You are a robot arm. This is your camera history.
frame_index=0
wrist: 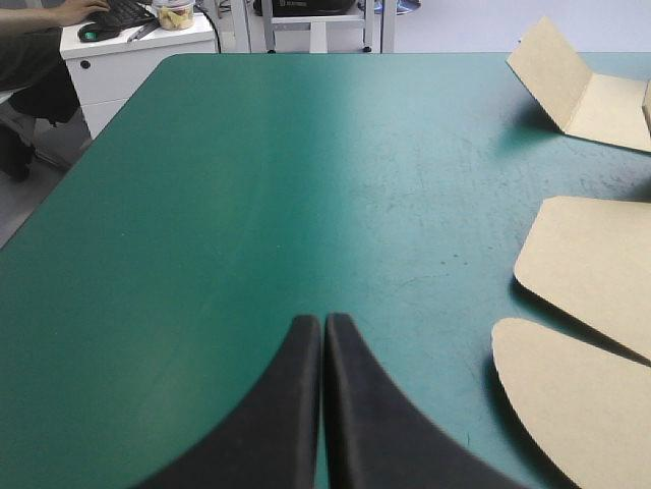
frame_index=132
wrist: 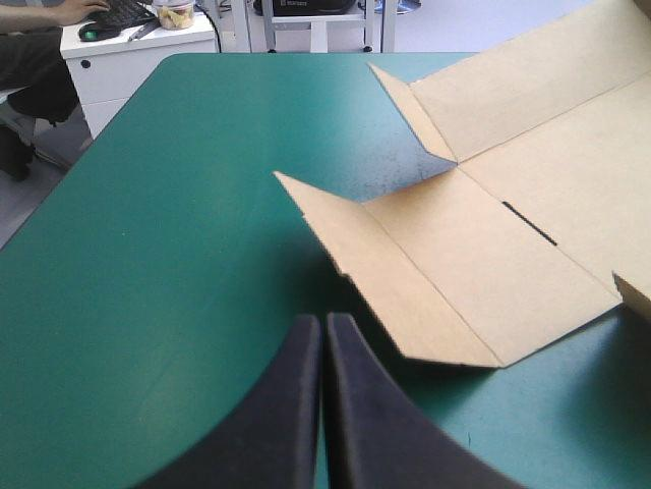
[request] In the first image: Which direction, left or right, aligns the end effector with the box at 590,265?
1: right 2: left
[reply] 1
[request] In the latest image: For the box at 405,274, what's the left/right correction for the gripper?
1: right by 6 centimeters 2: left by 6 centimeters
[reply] 1
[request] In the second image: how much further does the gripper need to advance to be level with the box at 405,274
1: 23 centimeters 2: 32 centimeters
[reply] 1
